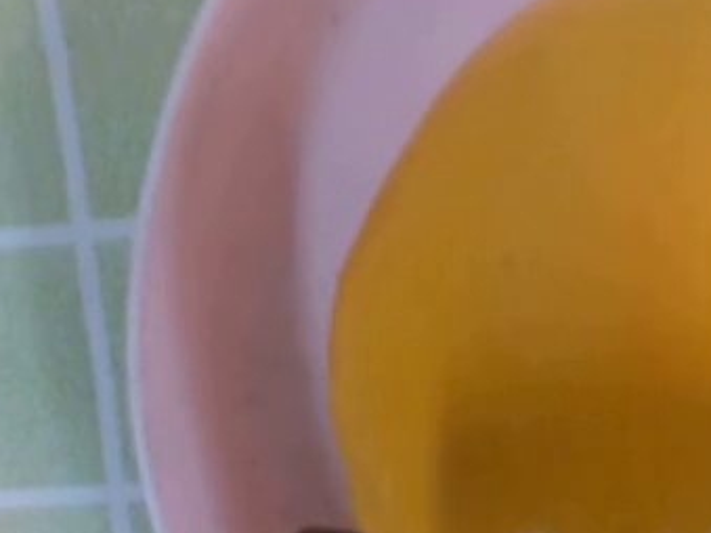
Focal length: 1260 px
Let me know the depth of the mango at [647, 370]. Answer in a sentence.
The depth at the mango at [647, 370] is 124 millimetres.

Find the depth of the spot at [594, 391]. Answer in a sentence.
The camera sees the spot at [594, 391] at a depth of 125 millimetres.

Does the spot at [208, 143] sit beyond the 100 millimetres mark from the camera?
yes

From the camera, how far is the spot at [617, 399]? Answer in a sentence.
The distance from the camera to the spot at [617, 399] is 125 millimetres.

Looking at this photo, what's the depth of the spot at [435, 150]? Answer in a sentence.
From the viewpoint of this photo, the spot at [435, 150] is 138 millimetres away.

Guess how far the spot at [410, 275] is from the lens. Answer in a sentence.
The camera is separated from the spot at [410, 275] by 135 millimetres.

